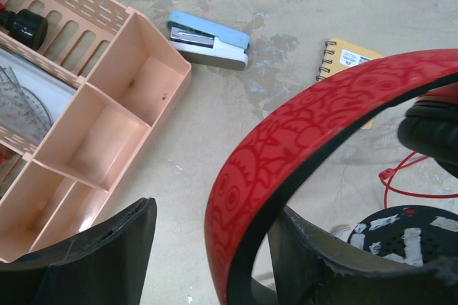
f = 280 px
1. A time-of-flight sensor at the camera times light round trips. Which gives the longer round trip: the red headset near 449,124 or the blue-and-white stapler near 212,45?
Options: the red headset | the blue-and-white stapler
the blue-and-white stapler
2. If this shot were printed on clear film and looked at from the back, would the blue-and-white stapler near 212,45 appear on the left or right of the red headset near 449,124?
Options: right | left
right
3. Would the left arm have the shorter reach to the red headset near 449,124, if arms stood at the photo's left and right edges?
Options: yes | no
no
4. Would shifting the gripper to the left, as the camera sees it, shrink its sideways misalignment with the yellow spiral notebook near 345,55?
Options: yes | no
no
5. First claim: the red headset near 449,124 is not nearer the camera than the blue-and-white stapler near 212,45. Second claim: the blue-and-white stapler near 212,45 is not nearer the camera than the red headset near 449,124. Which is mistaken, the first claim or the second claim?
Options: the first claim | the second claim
the first claim
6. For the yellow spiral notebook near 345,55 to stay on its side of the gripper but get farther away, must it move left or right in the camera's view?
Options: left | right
right
